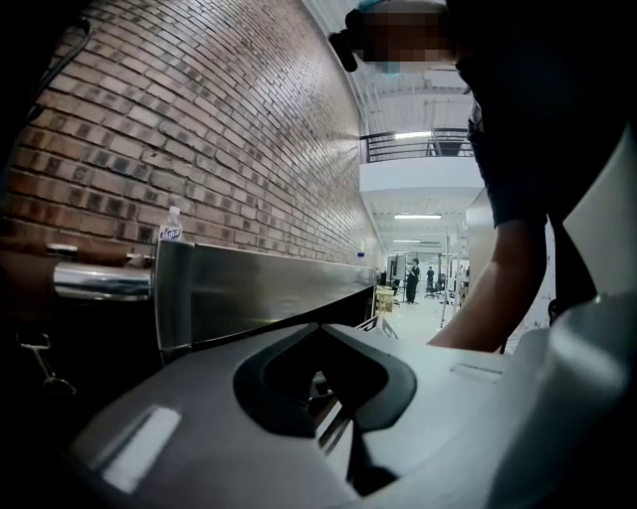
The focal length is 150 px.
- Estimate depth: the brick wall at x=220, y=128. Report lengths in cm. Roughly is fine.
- Roughly 46 centimeters.
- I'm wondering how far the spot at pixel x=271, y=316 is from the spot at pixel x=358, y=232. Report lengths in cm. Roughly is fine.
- That's roughly 269 centimeters.
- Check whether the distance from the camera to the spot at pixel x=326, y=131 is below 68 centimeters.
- No
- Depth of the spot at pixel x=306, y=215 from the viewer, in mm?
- I'd estimate 1109 millimeters.
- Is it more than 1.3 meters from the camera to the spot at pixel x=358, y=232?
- Yes
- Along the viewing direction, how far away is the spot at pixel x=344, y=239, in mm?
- Around 1963 millimeters.
